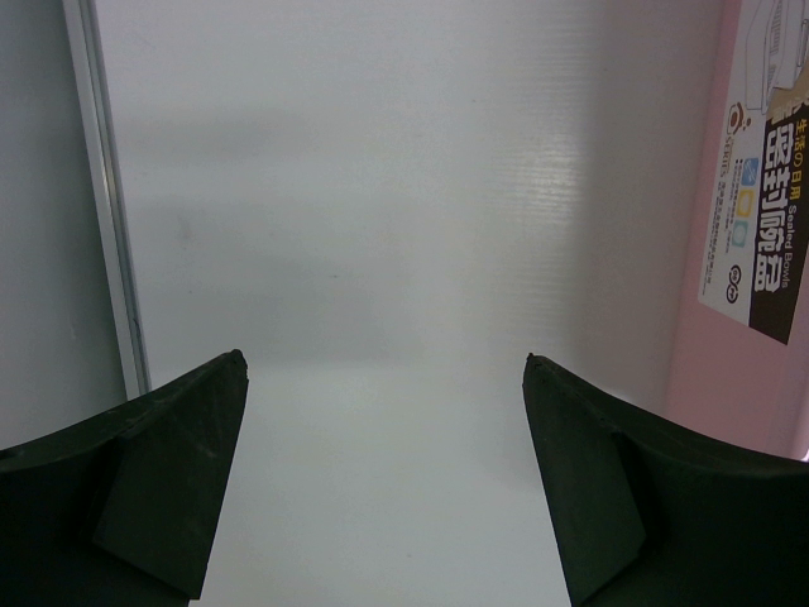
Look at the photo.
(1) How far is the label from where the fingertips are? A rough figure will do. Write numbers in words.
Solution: seventeen centimetres
